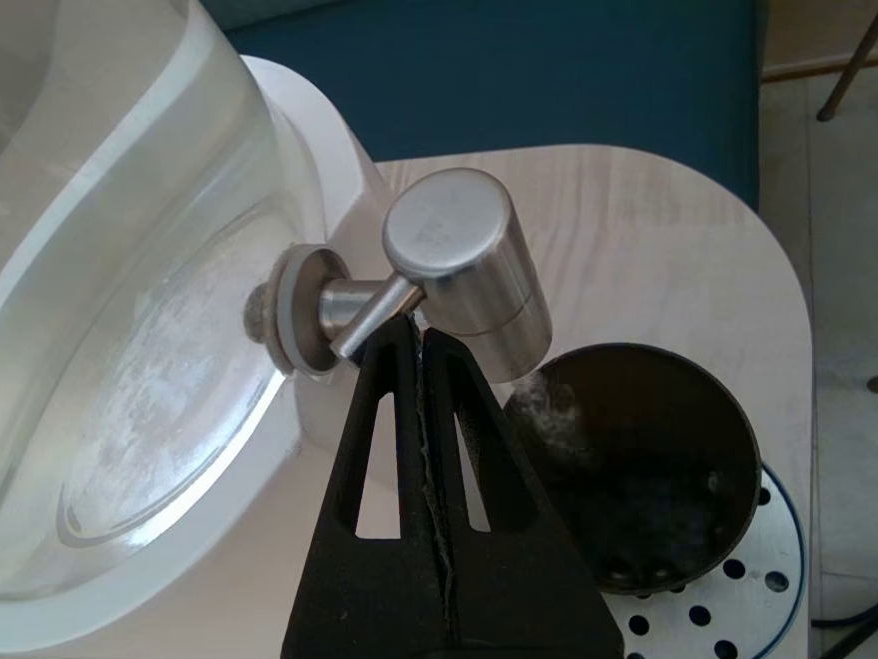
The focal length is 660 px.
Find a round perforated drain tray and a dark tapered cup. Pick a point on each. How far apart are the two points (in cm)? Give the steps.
Round perforated drain tray: at (722, 620), depth ≈ 26.2 cm
Dark tapered cup: at (661, 469), depth ≈ 19.4 cm
Gap in the image plane ≈ 9.2 cm
Depth gap = 26.2 - 19.4 = 6.8 cm
Straight-line distance = √(gap in the image plane² + depth gap²) = √(9.2² + 6.8²) = 11.4 cm
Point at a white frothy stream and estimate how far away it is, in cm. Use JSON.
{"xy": [549, 409], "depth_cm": 21.1}
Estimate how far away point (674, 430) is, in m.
0.194
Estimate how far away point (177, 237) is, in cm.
15.2
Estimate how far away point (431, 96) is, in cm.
97.3
